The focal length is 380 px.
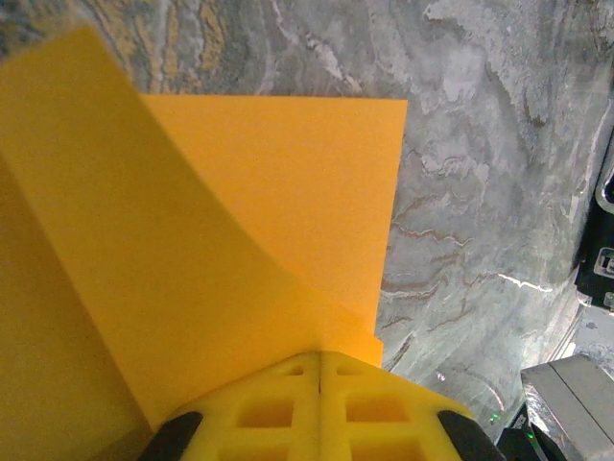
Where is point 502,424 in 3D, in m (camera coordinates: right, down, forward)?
(0.167, 0.170, 0.326)

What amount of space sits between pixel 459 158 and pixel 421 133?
2.7cm

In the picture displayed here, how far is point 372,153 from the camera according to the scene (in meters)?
0.087

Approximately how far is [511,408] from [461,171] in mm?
307

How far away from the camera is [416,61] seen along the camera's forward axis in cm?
9.0

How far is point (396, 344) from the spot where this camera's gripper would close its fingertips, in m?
0.042

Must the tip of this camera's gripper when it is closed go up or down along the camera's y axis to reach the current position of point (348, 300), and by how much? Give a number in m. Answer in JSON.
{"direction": "up", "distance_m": 0.018}

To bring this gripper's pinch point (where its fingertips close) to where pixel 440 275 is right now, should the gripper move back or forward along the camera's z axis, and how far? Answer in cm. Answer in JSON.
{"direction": "forward", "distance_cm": 4.3}

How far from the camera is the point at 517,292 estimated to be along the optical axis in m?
0.228

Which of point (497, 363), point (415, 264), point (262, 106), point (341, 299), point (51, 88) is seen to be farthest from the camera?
point (497, 363)

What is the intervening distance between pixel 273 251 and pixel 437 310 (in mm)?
94

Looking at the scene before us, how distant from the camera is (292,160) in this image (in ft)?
0.229

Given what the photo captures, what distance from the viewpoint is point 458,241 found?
0.139 metres

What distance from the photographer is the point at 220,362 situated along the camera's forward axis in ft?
0.230

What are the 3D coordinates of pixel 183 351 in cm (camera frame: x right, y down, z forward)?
(-2.2, 2.0, 6.4)

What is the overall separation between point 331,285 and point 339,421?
0.033m

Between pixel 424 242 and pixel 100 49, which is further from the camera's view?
pixel 424 242

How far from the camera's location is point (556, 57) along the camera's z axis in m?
0.161

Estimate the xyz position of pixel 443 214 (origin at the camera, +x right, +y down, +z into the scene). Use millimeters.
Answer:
(43, -5, 123)

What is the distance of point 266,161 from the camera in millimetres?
66

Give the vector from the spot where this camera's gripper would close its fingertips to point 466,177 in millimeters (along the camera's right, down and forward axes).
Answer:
(52, -53, 35)

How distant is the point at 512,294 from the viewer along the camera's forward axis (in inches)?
8.65

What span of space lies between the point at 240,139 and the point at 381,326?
0.076 metres

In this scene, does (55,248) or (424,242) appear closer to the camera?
(55,248)

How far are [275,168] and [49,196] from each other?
35mm

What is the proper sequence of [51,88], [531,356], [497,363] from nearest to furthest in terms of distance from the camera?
[51,88] → [497,363] → [531,356]
